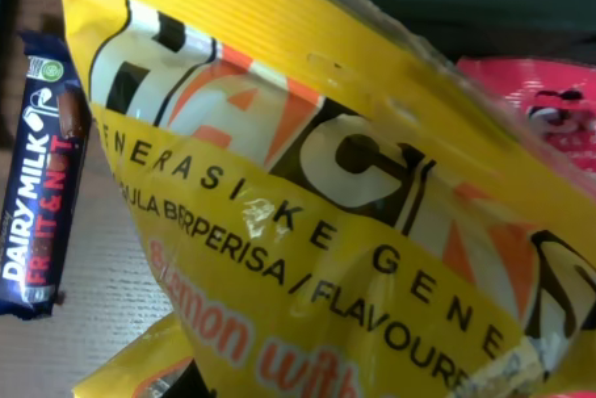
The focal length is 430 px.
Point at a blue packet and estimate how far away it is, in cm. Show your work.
Pixel: (54, 126)
Endpoints: (12, 312), (63, 43)
Span in the image = sqrt((63 - 12)^2 + (312 - 43)^2) = 274 px
Real span ≈ 13.4 cm
Distance from the camera = focal length * real span / span in the image = 430 * 13.4 / 274 = 21.0 cm
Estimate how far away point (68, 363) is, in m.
0.23
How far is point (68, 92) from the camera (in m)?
0.20
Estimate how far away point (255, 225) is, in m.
0.06
